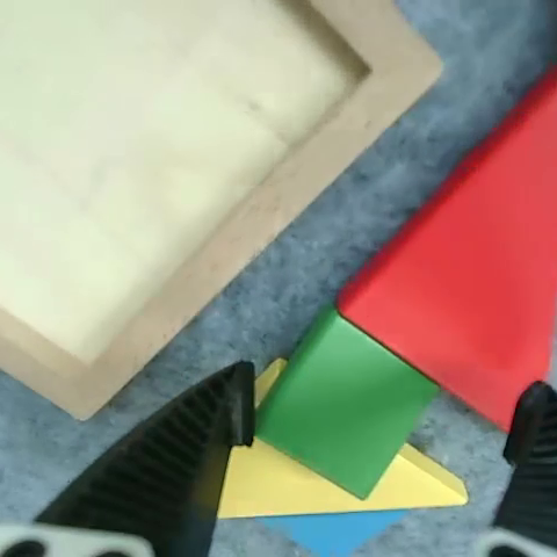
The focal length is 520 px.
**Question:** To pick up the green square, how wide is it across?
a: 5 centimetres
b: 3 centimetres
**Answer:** b

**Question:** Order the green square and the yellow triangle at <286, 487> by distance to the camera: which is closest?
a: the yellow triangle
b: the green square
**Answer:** b

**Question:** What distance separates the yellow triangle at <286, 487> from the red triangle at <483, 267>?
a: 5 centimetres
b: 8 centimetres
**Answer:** b

